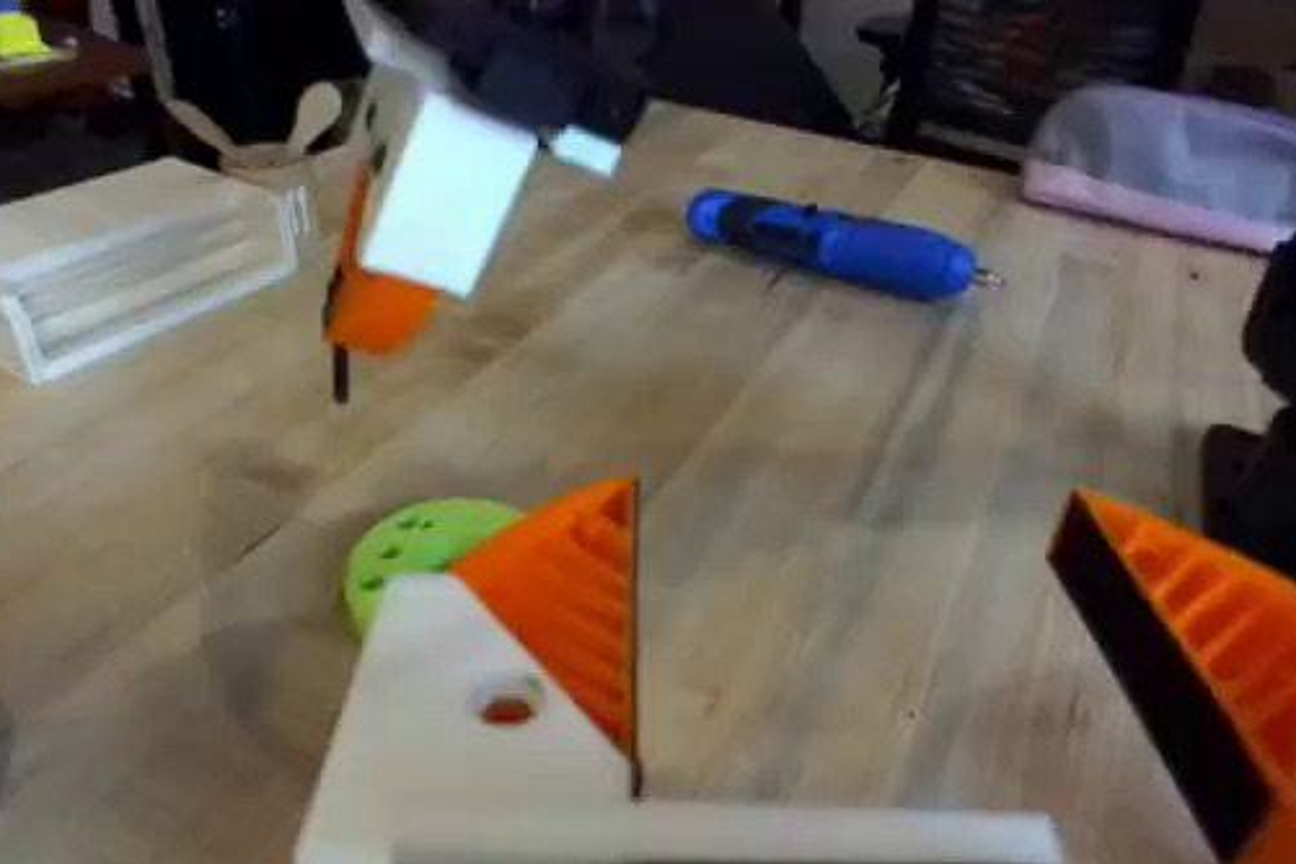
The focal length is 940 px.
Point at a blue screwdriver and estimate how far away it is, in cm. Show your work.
Pixel: (904, 259)
Opposite edges: (689, 206), (1000, 284)
Span in pixels = sqrt((1000 - 689)**2 + (284 - 206)**2) = 321 px
Actual span ~ 23.9 cm
Distance = focal length * actual span / span in pixels = 940 * 23.9 / 321 = 70.0 cm
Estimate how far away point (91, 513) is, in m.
0.435
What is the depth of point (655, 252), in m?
0.706
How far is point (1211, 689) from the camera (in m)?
0.124
